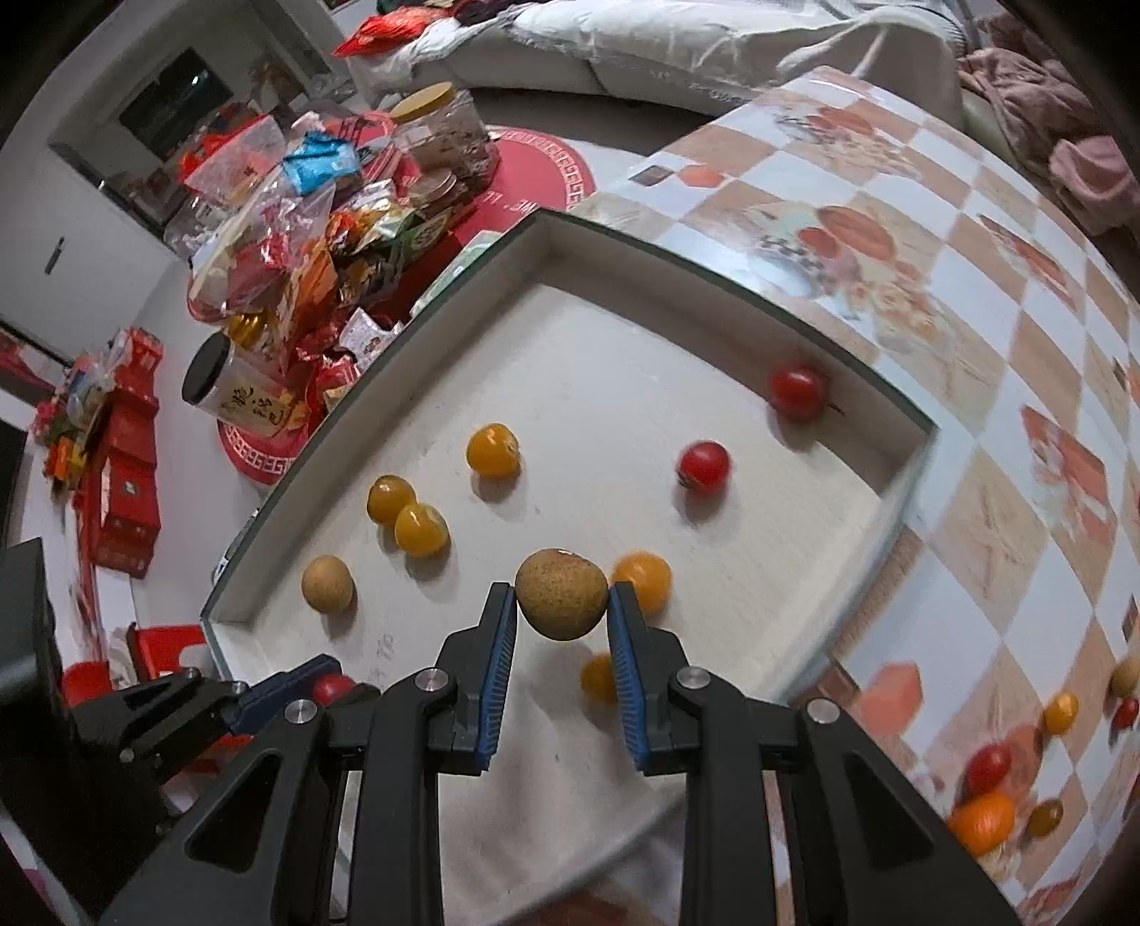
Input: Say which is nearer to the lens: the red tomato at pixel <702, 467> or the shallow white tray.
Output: the red tomato
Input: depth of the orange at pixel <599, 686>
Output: 13.7 centimeters
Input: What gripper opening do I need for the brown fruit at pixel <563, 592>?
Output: 2.6 centimeters
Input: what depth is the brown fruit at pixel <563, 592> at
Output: 11.2 centimeters
